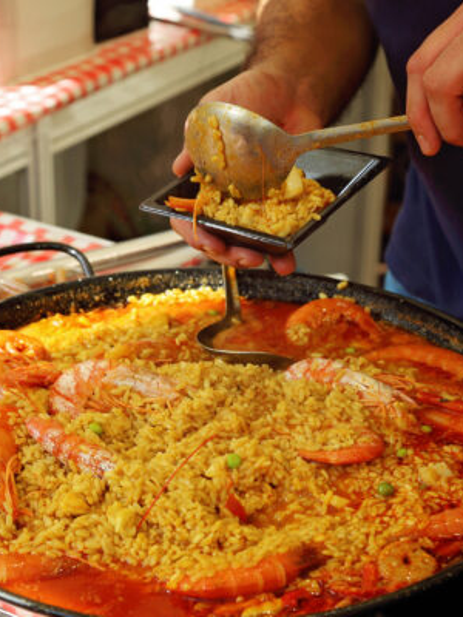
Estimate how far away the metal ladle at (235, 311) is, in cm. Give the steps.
Opposite edges: (223, 266), (287, 368)
Actual size ≈ 24.5 cm
Size in the image = √((287 − 223)² + (368 − 266)²) = 120 px
Focal length ≈ 910 px
Depth = focal length × actual size ÷ size in the image = 910 × 24.5 ÷ 120 = 185.8 cm
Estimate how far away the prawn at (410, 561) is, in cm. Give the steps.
Opposite edges: (381, 583), (438, 562)
Actual size ≈ 8.5 cm
Size in the image = √((438 − 381)² + (583 − 562)²) = 61 px
Depth = focal length × actual size ÷ size in the image = 910 × 8.5 ÷ 61 = 126.8 cm
